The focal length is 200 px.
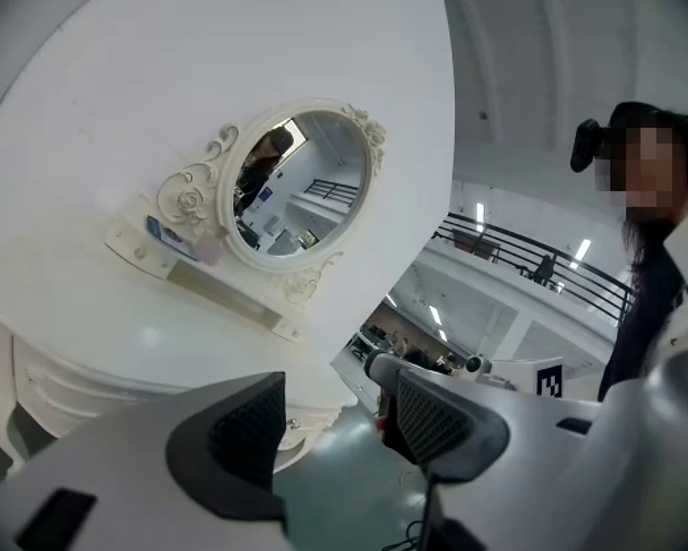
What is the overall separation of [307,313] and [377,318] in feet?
18.473

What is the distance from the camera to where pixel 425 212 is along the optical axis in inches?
45.02

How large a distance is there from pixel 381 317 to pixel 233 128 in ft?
20.425

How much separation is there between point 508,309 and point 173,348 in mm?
3229

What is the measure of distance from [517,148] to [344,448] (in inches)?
214.47

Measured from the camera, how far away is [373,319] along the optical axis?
627.4 centimetres

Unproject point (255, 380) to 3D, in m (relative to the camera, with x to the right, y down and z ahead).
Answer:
(-0.040, 0.048, 0.080)

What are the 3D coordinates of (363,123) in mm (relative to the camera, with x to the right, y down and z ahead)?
(66, -540, 598)

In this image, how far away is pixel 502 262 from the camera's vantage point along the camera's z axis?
2745 mm

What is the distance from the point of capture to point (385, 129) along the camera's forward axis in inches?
25.60

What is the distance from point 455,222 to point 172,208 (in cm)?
427.7

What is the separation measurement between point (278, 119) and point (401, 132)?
0.553 m

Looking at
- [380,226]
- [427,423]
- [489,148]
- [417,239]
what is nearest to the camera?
[427,423]

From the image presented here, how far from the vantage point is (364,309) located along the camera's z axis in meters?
1.192

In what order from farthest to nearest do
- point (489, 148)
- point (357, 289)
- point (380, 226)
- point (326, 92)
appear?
point (489, 148) → point (357, 289) → point (380, 226) → point (326, 92)

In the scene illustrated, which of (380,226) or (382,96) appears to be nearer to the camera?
(382,96)

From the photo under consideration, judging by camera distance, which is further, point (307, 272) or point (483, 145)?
point (483, 145)

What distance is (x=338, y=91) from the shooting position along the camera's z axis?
0.506 meters

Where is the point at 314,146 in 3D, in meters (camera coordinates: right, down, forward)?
(-0.105, -0.450, 0.619)

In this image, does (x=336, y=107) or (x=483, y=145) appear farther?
(x=483, y=145)

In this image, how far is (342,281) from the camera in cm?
92.9

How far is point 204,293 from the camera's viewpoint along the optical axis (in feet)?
1.660

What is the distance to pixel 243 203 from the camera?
552 mm
